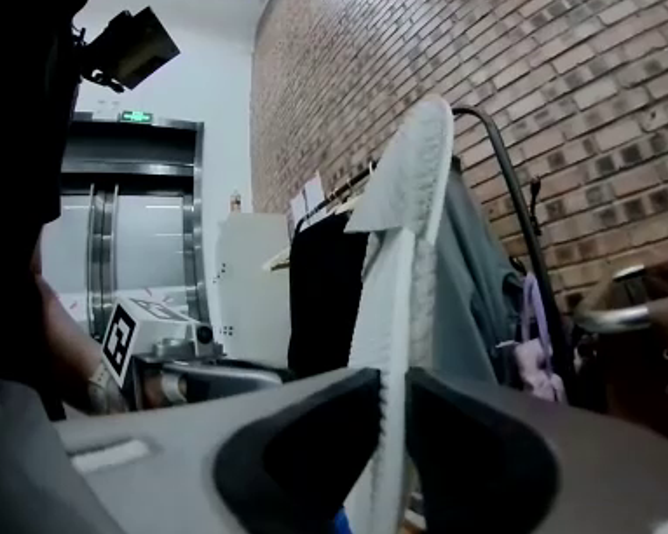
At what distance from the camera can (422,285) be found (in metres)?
0.117

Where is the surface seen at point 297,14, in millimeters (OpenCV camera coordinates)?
(-457, -2235, 1821)

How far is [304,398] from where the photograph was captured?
0.084 metres

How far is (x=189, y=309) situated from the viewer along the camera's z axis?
99.76 inches

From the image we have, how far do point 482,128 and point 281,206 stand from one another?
165.3cm

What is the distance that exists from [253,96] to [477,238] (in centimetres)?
327.9

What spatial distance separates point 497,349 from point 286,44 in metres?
2.789

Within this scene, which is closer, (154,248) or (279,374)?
(279,374)

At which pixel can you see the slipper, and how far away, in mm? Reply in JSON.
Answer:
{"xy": [400, 302], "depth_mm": 114}

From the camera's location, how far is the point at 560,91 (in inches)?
16.81

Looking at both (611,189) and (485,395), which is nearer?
(485,395)

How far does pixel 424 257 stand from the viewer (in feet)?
0.399

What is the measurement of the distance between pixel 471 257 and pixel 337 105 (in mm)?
1261

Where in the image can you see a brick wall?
(653, 4)

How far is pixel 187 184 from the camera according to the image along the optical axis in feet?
8.646

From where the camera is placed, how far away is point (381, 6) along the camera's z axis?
3.110ft

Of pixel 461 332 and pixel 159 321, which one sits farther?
pixel 461 332

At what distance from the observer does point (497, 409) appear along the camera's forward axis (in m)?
0.064

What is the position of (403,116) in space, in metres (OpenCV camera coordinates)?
(0.257, -0.597, 0.913)
